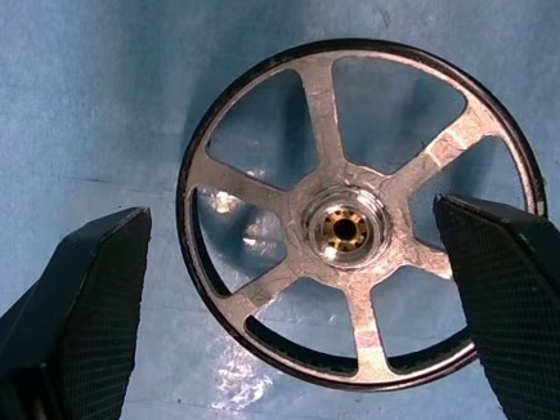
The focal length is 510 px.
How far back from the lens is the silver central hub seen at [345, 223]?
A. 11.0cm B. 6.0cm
A
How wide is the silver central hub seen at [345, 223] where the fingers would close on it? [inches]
0.7in
